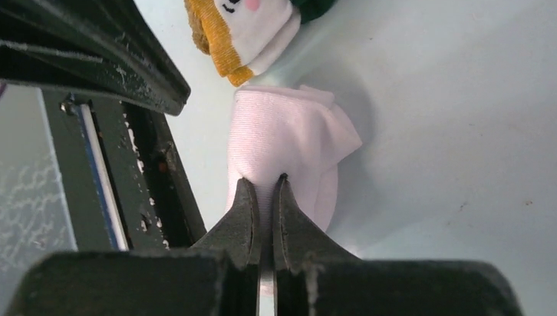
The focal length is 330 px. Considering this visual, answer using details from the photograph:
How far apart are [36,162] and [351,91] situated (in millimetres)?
358

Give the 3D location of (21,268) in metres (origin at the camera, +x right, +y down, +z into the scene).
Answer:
(-0.296, 0.127, 0.374)

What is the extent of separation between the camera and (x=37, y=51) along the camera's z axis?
0.360 feet

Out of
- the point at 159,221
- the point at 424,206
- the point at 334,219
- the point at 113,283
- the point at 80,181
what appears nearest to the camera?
the point at 113,283

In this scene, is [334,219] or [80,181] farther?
[80,181]

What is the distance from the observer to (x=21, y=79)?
0.396 ft

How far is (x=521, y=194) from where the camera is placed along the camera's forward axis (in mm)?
127

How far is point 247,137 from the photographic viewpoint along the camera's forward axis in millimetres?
140

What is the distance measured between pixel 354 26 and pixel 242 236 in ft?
0.409

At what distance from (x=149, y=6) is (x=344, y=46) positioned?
17.3 cm

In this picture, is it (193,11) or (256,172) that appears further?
(193,11)

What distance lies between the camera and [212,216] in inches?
8.52

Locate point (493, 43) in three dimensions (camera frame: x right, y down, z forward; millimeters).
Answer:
(86, -46, 131)

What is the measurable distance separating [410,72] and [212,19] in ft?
0.363

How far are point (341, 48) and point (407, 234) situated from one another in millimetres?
95

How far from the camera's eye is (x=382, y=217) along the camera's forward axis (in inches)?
6.15

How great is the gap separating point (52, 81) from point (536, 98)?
18.6cm

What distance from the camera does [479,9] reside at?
0.134 m

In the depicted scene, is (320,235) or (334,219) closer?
(320,235)

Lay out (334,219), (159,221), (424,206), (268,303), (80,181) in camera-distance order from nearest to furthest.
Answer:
1. (268,303)
2. (424,206)
3. (334,219)
4. (159,221)
5. (80,181)

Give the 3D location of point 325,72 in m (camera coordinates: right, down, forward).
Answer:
(0.024, -0.044, 0.171)

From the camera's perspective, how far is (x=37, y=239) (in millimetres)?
351

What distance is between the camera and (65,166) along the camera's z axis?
0.316 meters
